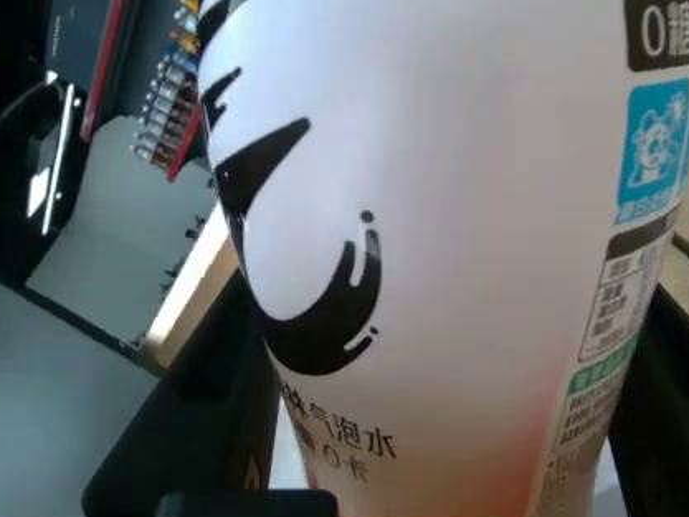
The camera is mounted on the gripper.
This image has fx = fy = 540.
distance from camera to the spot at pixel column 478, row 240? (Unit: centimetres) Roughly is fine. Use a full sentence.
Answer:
The spot at pixel column 478, row 240 appears at a camera distance of 6 cm.
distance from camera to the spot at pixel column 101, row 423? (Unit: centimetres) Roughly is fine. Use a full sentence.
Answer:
The spot at pixel column 101, row 423 appears at a camera distance of 64 cm.
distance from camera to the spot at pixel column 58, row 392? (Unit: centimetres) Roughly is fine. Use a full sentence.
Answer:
The spot at pixel column 58, row 392 appears at a camera distance of 62 cm.
